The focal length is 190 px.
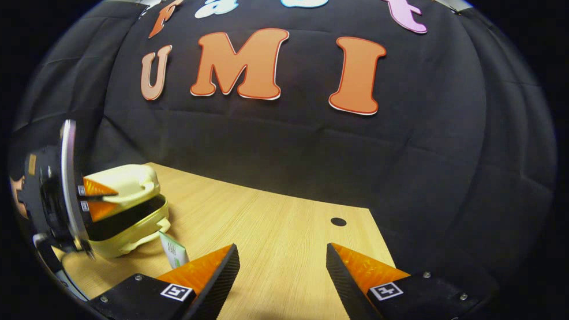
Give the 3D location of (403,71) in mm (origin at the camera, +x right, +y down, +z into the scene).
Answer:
(384, -327, 439)

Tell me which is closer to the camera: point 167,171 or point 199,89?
point 199,89

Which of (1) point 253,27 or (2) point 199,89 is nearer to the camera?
(1) point 253,27

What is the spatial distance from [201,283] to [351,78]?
611mm

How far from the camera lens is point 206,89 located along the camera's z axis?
0.60 metres

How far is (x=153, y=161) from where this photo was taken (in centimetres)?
80.5

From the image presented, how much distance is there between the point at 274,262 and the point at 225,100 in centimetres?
58.8

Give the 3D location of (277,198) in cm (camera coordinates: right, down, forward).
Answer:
(-2.4, 15.9, 66.9)

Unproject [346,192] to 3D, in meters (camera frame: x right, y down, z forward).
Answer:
(0.225, 0.133, 0.634)

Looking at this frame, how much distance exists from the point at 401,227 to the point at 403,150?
0.34 m

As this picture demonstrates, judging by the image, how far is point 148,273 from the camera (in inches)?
8.71

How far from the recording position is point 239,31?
49.8cm

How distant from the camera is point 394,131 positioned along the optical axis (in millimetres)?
518

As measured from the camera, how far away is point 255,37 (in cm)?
49.7

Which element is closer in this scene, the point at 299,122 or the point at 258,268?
the point at 258,268

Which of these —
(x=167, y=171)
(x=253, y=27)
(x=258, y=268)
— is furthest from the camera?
(x=167, y=171)

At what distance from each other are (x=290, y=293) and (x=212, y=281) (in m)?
0.28

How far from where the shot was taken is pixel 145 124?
73.2 cm

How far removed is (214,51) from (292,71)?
1.024ft

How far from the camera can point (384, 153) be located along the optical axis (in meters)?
0.55

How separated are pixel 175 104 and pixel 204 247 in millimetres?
646

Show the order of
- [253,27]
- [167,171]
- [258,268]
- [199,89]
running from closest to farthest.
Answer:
[258,268] < [253,27] < [199,89] < [167,171]

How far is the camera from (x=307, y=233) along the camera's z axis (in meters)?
0.47
